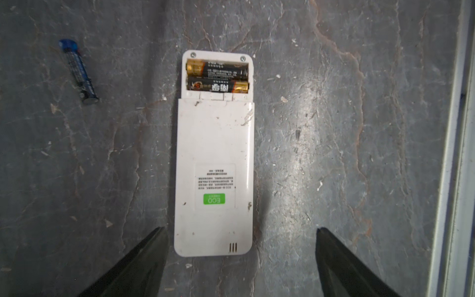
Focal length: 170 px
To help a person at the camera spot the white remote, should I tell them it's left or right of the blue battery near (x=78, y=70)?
Right.
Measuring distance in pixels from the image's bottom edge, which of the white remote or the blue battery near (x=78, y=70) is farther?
The blue battery.
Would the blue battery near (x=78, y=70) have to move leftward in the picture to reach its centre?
No.
